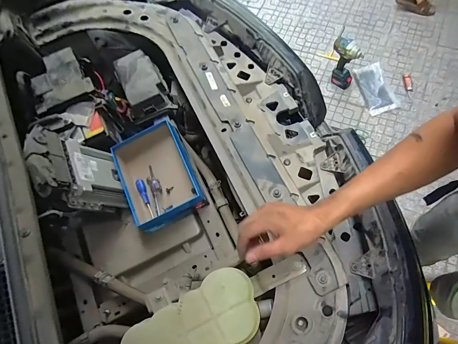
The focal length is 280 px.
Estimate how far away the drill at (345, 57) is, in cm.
160.1
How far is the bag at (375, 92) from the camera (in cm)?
167.2
